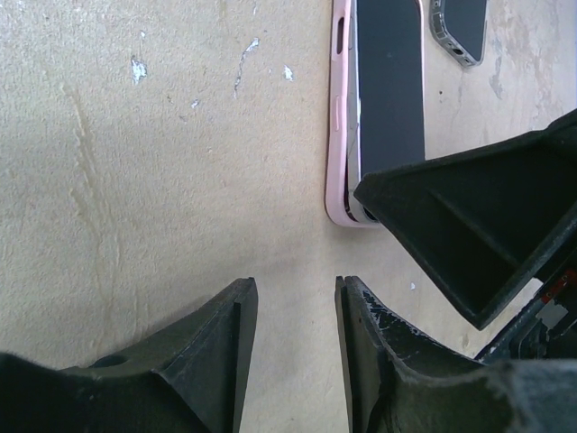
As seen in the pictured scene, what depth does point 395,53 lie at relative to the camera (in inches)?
8.64

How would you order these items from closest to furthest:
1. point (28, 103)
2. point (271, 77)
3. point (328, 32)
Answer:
point (28, 103) < point (271, 77) < point (328, 32)

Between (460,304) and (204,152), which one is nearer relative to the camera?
(460,304)

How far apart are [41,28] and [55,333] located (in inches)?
3.61

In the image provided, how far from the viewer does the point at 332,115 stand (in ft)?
0.663

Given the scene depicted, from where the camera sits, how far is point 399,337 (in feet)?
0.276

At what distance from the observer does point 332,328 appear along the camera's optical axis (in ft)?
0.682

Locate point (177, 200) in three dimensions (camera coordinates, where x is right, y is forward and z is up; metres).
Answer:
(-0.041, 0.149, 0.006)

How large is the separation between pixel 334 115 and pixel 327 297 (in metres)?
0.095

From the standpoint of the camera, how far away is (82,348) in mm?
129

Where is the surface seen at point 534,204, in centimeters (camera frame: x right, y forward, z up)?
(8.1, 12.0, 0.4)

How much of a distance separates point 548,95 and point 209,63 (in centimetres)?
50.0

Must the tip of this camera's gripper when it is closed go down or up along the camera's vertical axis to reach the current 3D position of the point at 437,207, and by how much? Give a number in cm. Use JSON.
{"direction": "up", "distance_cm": 3.0}

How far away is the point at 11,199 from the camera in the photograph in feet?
0.382

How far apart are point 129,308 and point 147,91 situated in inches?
3.01

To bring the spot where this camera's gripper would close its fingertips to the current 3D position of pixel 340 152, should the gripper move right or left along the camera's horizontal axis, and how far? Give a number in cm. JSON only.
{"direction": "right", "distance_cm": 2.2}

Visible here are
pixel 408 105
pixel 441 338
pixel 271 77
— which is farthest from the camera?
pixel 441 338

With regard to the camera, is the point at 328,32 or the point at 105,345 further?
the point at 328,32

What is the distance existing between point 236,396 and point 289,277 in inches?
3.07

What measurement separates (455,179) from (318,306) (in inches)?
3.85

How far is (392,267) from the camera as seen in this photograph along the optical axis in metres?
0.245

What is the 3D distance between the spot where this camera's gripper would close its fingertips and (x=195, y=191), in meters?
0.054

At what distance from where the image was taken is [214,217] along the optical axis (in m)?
0.160

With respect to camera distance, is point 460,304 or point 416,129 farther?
point 416,129

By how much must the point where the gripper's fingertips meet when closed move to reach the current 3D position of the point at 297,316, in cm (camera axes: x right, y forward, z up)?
(0.1, 4.3, -2.3)

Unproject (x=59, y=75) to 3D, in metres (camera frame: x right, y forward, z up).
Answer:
(-0.070, 0.123, 0.043)

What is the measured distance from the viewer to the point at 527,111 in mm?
420
